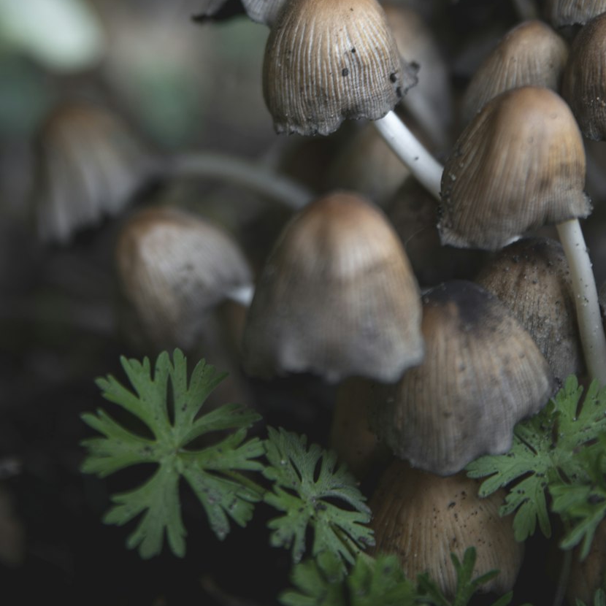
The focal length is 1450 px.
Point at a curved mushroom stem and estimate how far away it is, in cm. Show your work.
Position in the image: (586, 301)
Opposite edges: (569, 220), (604, 384)
Apparent size = sqrt((604 - 569)**2 + (384 - 220)**2) = 168 px
Real size ~ 2.8 cm
Depth = focal length * real size / apparent size = 1450 * 2.8 / 168 = 24.2 cm
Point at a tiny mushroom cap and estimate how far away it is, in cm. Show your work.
Position in the image: (462, 384)
Opposite edges: (417, 465), (504, 305)
Apparent size = sqrt((504 - 417)**2 + (465 - 305)**2) = 182 px
Real size ~ 2.8 cm
Depth = focal length * real size / apparent size = 1450 * 2.8 / 182 = 22.3 cm
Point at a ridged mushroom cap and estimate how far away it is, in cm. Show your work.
Position in the image: (334, 297)
Opposite edges: (308, 369), (369, 204)
Apparent size = sqrt((369 - 308)**2 + (369 - 204)**2) = 176 px
Real size ~ 2.6 cm
Depth = focal length * real size / apparent size = 1450 * 2.6 / 176 = 21.4 cm
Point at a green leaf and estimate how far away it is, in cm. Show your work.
Position in the image: (173, 452)
Opposite edges: (144, 358), (219, 537)
Apparent size = sqrt((219 - 144)**2 + (537 - 358)**2) = 194 px
Real size ~ 3.1 cm
Depth = focal length * real size / apparent size = 1450 * 3.1 / 194 = 23.2 cm
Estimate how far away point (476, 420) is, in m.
0.22
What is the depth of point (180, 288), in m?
0.28
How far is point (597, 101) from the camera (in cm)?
23.3
